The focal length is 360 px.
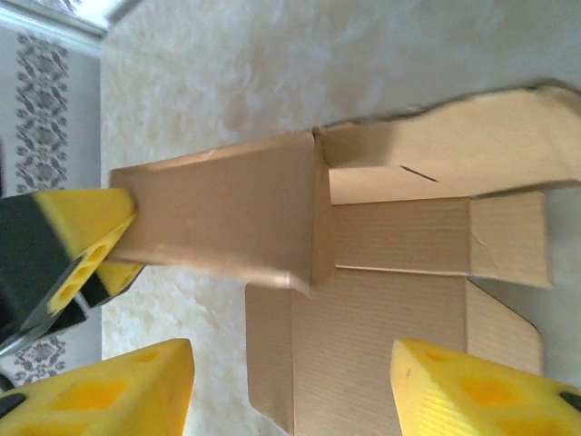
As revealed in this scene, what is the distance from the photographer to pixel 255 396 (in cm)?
33.9

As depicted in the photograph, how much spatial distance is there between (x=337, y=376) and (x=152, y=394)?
0.776 feet

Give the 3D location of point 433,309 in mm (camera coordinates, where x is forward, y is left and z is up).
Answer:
(229, -92, -56)

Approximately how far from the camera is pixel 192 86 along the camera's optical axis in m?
0.412

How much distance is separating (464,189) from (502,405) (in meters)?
0.151

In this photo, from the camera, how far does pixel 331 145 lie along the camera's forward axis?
11.1 centimetres

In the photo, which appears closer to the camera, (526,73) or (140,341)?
(526,73)

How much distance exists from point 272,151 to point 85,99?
0.659 metres

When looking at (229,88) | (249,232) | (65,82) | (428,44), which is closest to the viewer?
(249,232)

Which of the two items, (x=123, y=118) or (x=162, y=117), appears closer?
(x=162, y=117)

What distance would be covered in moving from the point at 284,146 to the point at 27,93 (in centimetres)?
65.1

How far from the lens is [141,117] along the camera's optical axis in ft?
1.629

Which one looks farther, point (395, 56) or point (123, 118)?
point (123, 118)

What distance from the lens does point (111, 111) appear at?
565mm

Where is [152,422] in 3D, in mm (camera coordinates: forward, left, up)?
(69, 27, -39)

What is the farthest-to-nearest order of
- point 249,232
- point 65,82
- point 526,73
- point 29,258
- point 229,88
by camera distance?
point 65,82, point 229,88, point 526,73, point 29,258, point 249,232

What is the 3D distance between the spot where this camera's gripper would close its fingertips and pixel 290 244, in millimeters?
32

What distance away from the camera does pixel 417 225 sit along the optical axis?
237mm

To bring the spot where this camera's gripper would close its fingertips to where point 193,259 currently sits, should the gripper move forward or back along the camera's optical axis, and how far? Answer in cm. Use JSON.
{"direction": "forward", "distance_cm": 4.8}

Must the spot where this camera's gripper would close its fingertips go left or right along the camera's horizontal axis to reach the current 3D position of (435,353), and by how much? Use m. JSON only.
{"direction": "right", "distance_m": 0.033}

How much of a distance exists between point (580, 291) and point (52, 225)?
0.835ft

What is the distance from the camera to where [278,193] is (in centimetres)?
11.2

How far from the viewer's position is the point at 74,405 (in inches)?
2.57

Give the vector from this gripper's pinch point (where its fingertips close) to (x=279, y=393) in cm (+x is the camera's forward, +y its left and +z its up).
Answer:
(22.6, 1.1, -11.9)

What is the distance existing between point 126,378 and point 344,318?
221mm

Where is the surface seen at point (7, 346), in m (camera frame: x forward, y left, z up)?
(0.154, 0.124, -0.054)

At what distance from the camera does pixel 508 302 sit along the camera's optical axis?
20.1 cm
